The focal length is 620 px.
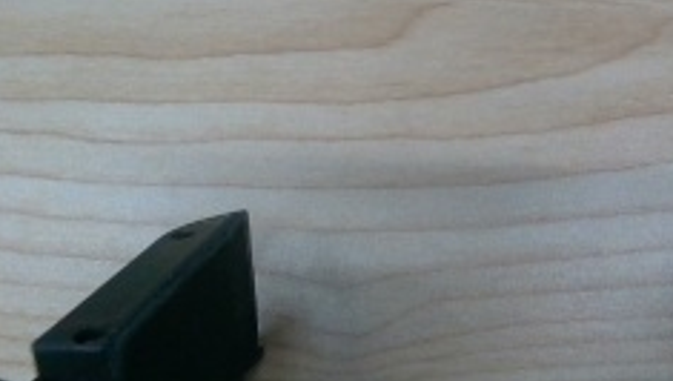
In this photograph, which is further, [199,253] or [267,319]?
[267,319]

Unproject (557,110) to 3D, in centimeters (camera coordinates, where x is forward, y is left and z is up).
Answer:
(11.8, -4.3, 1.6)

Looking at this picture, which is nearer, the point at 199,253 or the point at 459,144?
the point at 199,253

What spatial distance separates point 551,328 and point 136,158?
0.273 feet

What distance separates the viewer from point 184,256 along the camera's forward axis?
3.04 inches

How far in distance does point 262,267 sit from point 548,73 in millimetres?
68

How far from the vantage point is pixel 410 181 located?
0.12 metres

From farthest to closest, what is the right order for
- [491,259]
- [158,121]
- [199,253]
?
[158,121], [491,259], [199,253]

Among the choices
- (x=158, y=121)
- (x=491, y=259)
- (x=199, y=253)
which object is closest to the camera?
(x=199, y=253)

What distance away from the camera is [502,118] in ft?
0.39

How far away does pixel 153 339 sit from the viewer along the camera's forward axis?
67 mm

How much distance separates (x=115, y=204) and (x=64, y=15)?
53mm

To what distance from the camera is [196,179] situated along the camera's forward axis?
0.12 meters

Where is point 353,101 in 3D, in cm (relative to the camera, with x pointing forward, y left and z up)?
(12.6, -0.4, 1.8)

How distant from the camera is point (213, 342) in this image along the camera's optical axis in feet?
0.26

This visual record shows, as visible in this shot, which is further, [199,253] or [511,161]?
[511,161]

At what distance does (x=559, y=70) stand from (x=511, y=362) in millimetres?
62

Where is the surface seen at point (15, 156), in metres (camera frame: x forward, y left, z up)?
(0.131, 0.060, 0.006)

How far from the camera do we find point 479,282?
4.06 inches

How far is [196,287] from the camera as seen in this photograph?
7.5cm

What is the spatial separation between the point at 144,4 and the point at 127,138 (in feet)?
0.12

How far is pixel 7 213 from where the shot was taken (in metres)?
0.12

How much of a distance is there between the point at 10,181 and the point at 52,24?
0.132 feet
